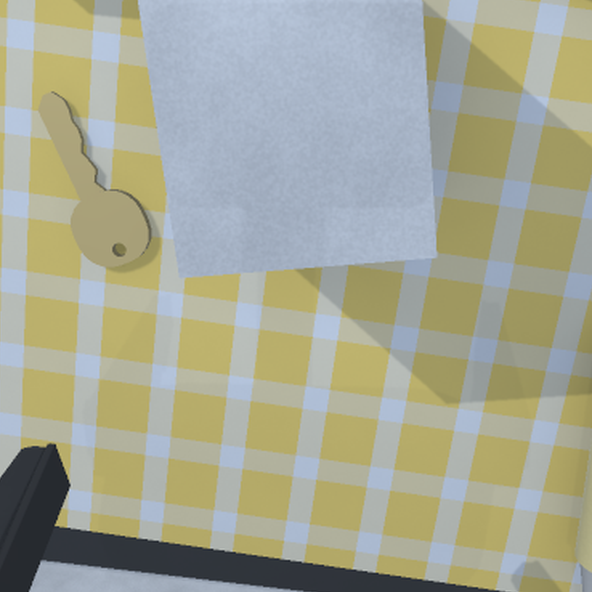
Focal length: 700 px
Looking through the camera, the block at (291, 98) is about 12.4 centimetres away.
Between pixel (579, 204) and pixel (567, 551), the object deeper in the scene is pixel (567, 551).
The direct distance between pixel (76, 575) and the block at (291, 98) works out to 74.1 centimetres.
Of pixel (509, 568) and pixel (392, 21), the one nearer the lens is pixel (392, 21).
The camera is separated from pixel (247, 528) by 22.5 centimetres.
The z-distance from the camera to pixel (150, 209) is 19.8 centimetres.
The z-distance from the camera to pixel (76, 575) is 75.2 centimetres.
